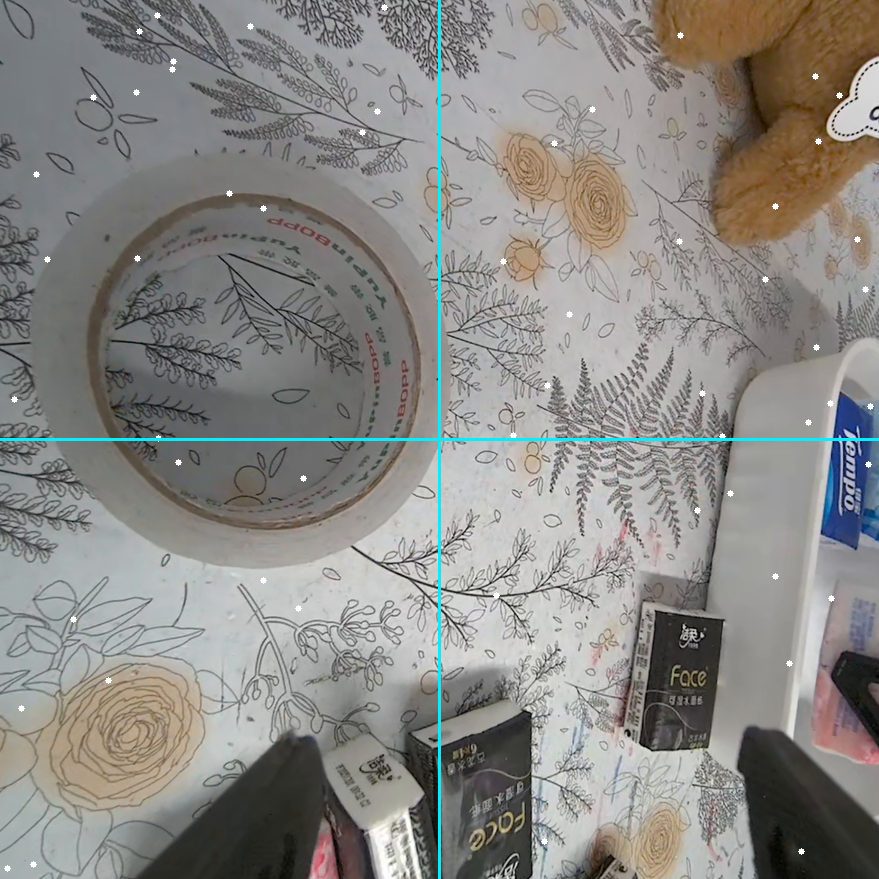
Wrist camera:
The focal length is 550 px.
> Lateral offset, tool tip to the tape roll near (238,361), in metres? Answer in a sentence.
Taken left-right from the claw, the tape roll near (238,361) is located 0.090 metres to the left.
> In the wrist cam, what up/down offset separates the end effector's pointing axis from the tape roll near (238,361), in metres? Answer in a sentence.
To line the gripper up with the tape roll near (238,361) in its own frame, it must move 0.032 metres up.
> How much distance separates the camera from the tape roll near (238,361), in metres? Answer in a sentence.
In this image, the depth of the tape roll near (238,361) is roughly 0.176 metres.
